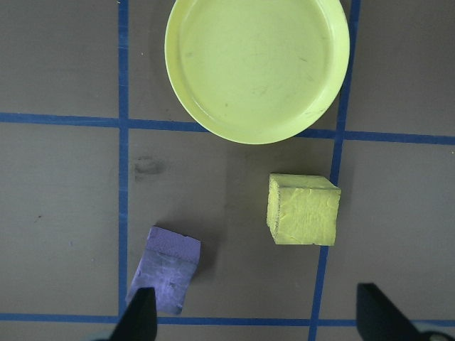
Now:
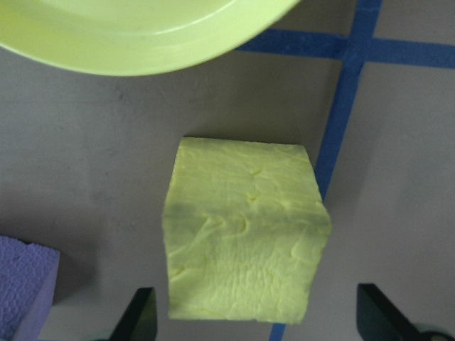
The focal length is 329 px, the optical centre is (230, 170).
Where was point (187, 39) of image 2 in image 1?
[278, 131]
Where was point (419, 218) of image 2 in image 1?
[382, 214]
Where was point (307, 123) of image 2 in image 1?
[323, 166]
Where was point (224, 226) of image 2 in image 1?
[302, 192]
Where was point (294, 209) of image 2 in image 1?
[326, 187]
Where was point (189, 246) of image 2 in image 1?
[288, 202]
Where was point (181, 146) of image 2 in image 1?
[271, 176]
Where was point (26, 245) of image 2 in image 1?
[185, 236]
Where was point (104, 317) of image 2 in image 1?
[213, 293]
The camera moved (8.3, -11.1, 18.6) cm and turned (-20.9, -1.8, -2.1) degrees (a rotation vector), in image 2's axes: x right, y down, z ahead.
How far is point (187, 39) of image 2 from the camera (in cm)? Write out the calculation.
Same point in image 1: (278, 131)
Lens distortion: small
With the camera's turn undone = (278, 131) rotated by (20.9, 1.8, 2.1) degrees = (299, -1)
Parallax in x = 299 - 187 = 112 px
Pixels from centre = 299 - 230 = 69 px
Depth = (focal length * move right - pixels from centre * move ahead) / parallax = (329 * 8.3 - 69 * 18.6) / 112 = (2730.7 - 1283.4) / 112 = 1447.3 / 112 = 12.9 cm
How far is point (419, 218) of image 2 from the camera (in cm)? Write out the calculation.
Same point in image 1: (382, 214)
Lens distortion: small
With the camera's turn undone = (382, 214) rotated by (20.9, 1.8, 2.1) degrees = (398, 98)
Parallax in y = 98 - 218 = -120 px
Pixels from centre = 98 - 170 = -72 px
Depth = (focal length * move down - pixels from centre * move ahead) / parallax = (329 * (-11.1) - (-72) * 18.6) / (-120) = (-3651.9 - (-1339.2)) / (-120) = -2312.7 / (-120) = 19.3 cm
